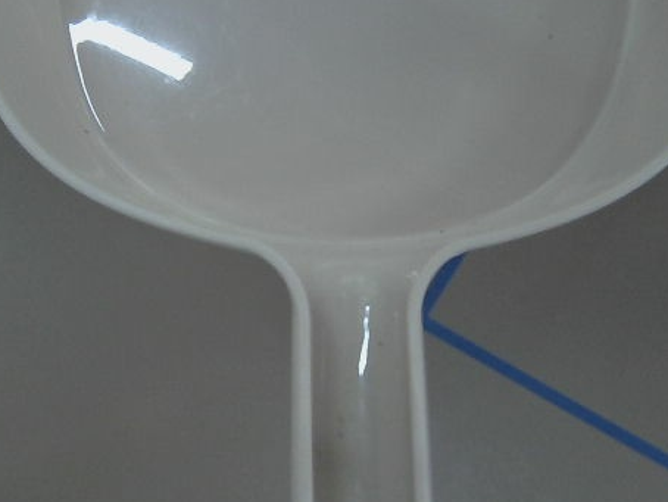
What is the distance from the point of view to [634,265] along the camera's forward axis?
46.7 cm

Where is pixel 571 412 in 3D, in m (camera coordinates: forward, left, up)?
(0.503, -0.172, -0.117)

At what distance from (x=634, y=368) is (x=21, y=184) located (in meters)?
0.466

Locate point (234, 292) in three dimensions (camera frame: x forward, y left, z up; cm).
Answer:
(51.1, 7.4, -3.1)

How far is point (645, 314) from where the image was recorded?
18.74 inches

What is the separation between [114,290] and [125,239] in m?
0.043

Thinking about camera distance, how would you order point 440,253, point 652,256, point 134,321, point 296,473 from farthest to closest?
point 134,321 > point 652,256 > point 440,253 > point 296,473

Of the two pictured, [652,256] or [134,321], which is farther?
[134,321]

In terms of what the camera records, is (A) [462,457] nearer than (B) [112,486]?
Yes

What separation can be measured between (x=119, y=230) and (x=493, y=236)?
1.230 feet

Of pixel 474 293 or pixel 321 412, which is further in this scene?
pixel 474 293

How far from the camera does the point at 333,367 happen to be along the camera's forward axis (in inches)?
6.89

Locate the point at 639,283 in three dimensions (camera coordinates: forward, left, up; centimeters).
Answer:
(47.0, -20.6, -2.2)

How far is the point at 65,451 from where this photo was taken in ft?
1.860

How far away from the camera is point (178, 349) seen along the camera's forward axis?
0.529m

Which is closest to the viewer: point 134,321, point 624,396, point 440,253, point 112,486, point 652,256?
point 440,253

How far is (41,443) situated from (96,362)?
9.5 centimetres

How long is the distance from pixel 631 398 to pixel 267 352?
0.265m

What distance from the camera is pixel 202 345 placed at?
1.724 feet

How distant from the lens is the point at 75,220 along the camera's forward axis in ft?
1.677

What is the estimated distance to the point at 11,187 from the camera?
0.511 metres

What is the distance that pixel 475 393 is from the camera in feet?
1.667

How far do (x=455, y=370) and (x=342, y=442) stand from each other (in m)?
0.349
